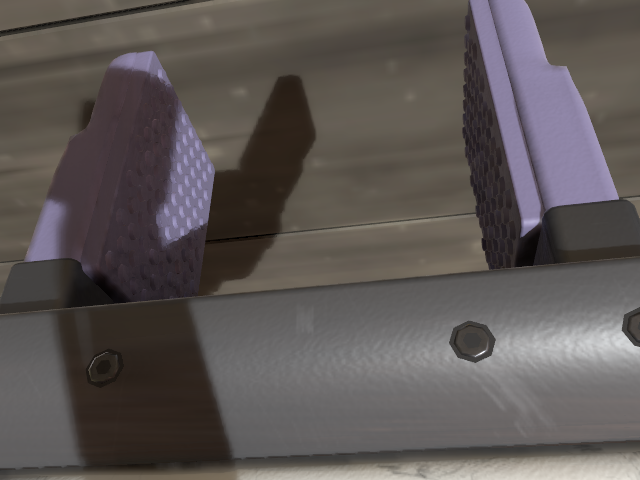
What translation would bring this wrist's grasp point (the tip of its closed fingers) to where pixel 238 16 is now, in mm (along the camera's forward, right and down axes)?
(104, -33, -58)

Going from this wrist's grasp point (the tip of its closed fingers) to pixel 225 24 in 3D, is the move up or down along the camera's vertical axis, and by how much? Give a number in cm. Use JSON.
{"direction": "up", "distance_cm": 5.6}

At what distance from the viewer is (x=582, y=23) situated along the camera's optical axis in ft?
0.766

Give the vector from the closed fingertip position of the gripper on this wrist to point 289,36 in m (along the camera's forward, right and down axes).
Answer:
(0.111, -0.013, -0.053)

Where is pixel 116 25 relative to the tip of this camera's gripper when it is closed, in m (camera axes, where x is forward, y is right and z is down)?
(0.107, -0.083, -0.056)

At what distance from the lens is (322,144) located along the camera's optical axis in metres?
0.292

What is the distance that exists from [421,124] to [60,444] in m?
0.243

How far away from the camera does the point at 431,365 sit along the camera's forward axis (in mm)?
62

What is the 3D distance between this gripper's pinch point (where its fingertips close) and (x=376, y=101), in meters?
0.147

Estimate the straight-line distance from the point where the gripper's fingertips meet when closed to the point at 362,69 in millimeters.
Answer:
134

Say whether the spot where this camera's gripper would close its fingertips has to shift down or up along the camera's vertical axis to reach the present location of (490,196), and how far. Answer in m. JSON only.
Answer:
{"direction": "down", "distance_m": 0.024}

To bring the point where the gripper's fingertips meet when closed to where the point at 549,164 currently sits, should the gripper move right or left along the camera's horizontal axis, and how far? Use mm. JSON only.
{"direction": "right", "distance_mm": 32}

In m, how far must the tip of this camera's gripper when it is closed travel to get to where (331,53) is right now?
0.128

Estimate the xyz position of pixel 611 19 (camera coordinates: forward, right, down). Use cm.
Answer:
(23.2, 11.7, -8.9)

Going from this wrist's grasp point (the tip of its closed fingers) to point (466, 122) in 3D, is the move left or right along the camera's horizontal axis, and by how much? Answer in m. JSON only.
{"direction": "right", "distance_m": 0.031}

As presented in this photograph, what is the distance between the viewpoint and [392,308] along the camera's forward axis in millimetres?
67

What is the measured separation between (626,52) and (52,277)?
24.8 centimetres

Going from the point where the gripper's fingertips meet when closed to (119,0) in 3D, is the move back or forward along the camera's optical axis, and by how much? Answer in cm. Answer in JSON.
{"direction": "forward", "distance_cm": 9.8}

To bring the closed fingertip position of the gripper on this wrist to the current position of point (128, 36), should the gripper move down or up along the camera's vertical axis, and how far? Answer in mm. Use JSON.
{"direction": "up", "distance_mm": 53}

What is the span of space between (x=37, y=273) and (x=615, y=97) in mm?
263
